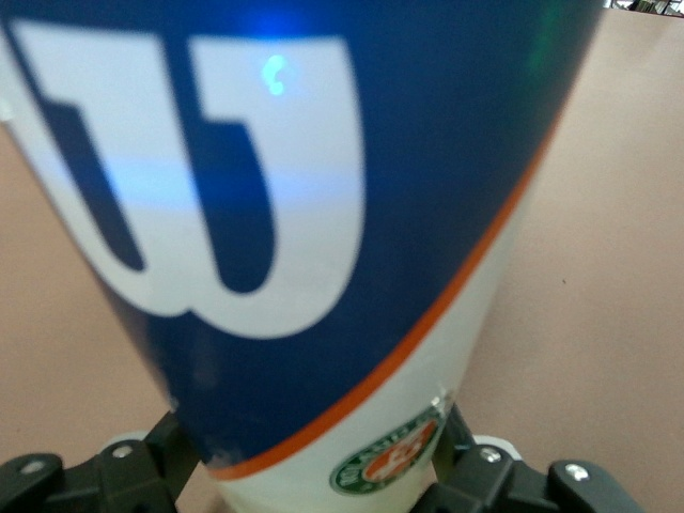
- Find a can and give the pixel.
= (322, 215)
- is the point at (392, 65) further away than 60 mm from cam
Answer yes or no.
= Yes.
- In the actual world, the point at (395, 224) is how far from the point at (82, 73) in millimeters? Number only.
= 64
